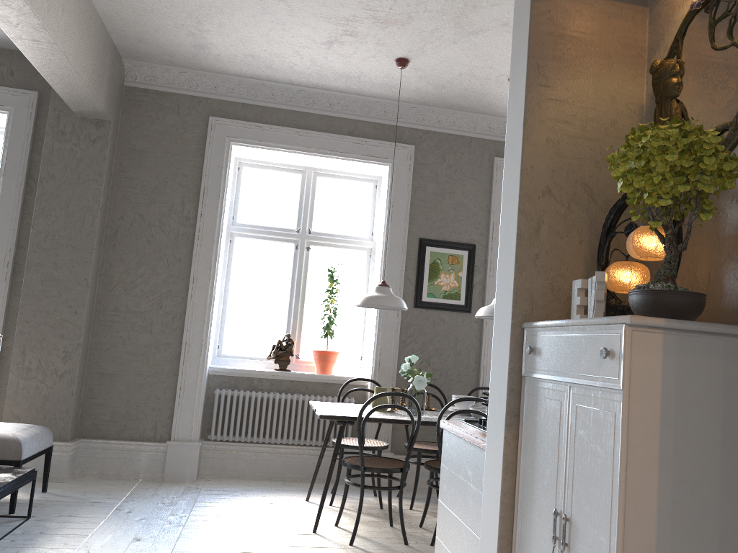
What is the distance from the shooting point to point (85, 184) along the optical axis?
16.2ft

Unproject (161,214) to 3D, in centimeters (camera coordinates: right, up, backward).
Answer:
(-192, 50, -521)

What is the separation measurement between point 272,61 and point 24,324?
2.72 meters

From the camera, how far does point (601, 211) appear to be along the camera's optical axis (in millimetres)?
2243

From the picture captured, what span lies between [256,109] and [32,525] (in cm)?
349

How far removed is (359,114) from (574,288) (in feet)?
13.0

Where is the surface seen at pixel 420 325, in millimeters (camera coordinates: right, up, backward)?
(208, -422, -5539)

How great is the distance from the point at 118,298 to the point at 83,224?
2.08ft

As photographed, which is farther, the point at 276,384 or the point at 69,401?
the point at 276,384

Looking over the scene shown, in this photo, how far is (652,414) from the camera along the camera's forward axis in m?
1.50

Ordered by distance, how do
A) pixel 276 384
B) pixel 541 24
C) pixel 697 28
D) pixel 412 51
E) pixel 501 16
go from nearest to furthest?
1. pixel 697 28
2. pixel 541 24
3. pixel 501 16
4. pixel 412 51
5. pixel 276 384

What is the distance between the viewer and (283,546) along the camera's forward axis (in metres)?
3.65

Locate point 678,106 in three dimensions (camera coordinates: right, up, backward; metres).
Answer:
(0.92, 0.56, -2.09)

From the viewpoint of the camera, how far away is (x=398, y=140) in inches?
223

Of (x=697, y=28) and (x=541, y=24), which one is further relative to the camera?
(x=541, y=24)

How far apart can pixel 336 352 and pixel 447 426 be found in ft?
8.97

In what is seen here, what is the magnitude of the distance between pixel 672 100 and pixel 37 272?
179 inches

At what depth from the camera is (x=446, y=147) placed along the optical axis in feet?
18.8

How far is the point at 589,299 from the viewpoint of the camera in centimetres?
193

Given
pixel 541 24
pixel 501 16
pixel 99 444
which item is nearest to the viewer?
pixel 541 24

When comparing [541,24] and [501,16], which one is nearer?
[541,24]

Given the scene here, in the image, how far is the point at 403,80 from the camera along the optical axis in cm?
509

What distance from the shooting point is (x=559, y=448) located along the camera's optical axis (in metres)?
1.80
